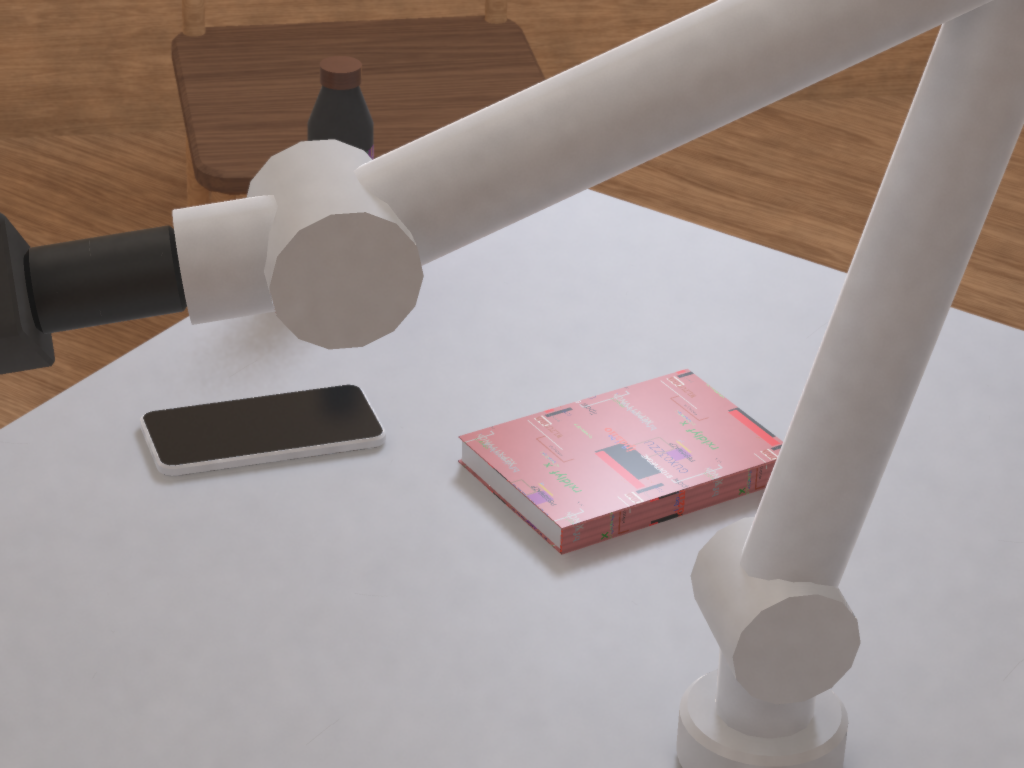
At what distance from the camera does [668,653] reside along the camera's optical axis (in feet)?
5.351

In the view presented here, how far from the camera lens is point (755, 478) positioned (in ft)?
5.844

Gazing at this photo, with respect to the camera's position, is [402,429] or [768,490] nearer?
[768,490]

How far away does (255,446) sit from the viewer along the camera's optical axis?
1798 millimetres

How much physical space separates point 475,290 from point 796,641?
23.97 inches

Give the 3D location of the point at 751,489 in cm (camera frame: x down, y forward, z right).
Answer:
(6.8, 178.4, 15.4)

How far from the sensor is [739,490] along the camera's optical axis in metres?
1.778

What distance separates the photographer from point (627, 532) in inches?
68.48

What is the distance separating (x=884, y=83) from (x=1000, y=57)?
10.368ft

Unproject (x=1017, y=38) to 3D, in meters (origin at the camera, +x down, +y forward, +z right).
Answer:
(-0.164, 1.322, 0.241)

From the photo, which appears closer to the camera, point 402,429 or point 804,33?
point 804,33

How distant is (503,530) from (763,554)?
0.309m

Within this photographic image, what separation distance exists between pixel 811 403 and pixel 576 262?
2.099 feet

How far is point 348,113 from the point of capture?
1.975 m

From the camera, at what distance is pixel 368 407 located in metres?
1.845

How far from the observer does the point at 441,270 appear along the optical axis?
203.3 centimetres

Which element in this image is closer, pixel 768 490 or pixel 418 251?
pixel 418 251
